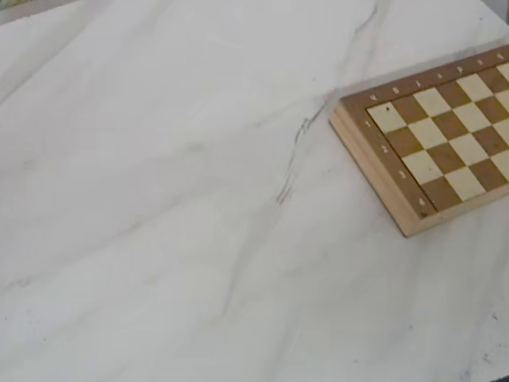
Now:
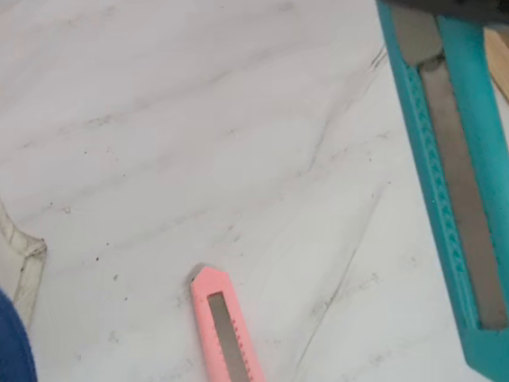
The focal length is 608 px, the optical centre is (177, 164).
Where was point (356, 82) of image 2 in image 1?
[262, 220]
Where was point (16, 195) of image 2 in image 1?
out of view
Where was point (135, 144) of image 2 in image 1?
[55, 305]
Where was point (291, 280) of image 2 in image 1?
out of view
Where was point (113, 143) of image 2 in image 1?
[33, 306]
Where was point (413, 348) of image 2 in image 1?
out of view
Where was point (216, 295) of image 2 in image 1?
out of view
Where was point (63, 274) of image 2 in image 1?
out of view
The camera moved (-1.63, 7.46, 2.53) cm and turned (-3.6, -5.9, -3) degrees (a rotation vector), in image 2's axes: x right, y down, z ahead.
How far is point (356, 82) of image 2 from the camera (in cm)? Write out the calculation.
Same point in image 1: (262, 220)
Lens distortion: small, but non-square pixels can throw off triangulation
Depth by eye ≈ 44.9 cm
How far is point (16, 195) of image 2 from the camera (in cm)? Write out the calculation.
Same point in image 1: out of view, so can't triangulate
Depth by eye ≈ 38.5 cm
